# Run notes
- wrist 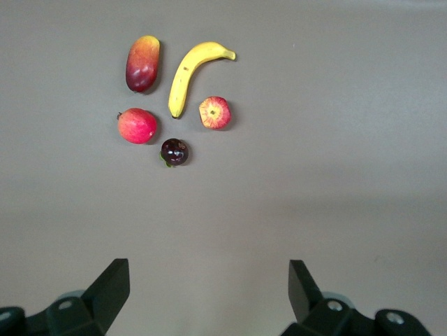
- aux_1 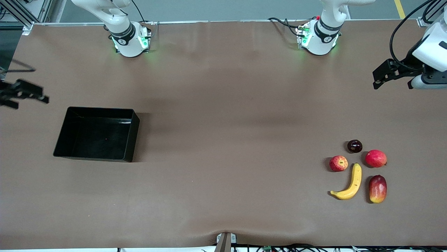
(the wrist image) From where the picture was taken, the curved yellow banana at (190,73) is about 58 cm away.
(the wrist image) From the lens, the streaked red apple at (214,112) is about 56 cm away.
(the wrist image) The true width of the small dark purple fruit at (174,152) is 6 cm.
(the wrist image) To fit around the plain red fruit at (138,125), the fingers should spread 8 cm.
